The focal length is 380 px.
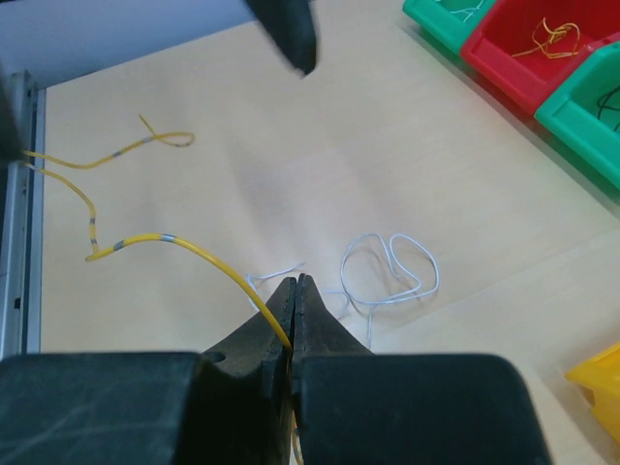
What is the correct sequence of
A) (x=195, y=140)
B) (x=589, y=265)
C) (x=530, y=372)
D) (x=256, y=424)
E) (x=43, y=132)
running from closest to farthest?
1. (x=256, y=424)
2. (x=530, y=372)
3. (x=589, y=265)
4. (x=195, y=140)
5. (x=43, y=132)

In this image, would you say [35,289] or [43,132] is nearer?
[35,289]

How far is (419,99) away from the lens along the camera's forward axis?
430 millimetres

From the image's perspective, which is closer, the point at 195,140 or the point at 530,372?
the point at 530,372

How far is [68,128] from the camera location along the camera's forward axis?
0.478 meters

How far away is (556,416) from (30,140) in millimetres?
601

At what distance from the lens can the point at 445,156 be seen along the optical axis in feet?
1.247

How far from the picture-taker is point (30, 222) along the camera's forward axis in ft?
1.300

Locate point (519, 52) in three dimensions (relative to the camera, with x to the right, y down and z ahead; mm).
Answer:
(244, -213, 444)

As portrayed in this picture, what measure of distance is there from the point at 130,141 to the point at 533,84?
0.435 meters

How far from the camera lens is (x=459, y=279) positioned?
308 mm

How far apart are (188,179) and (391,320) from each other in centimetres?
25.2

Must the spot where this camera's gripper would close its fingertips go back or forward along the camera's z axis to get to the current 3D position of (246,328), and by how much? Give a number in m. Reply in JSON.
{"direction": "back", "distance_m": 0.057}

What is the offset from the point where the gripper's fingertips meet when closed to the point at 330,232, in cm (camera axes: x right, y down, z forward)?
(2.2, -2.1, 19.7)

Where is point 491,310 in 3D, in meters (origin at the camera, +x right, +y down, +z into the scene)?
(0.138, 0.058, 0.292)

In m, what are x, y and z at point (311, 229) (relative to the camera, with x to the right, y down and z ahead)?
(0.000, -0.005, 0.351)

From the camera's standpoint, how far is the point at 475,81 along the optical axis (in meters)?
0.436

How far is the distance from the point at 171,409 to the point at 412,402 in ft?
0.064

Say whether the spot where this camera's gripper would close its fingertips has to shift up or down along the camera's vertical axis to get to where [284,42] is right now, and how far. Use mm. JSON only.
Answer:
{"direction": "up", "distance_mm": 78}

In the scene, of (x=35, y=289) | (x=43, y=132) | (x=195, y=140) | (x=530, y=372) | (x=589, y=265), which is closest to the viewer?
(x=530, y=372)

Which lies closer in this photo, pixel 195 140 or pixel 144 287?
pixel 144 287

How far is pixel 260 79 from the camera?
483 millimetres

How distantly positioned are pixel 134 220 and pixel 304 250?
0.586 feet

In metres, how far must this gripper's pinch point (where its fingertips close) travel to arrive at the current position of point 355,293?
0.170

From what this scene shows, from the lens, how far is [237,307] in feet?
1.039

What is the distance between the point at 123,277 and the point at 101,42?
0.419 metres

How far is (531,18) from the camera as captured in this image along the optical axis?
0.413 metres
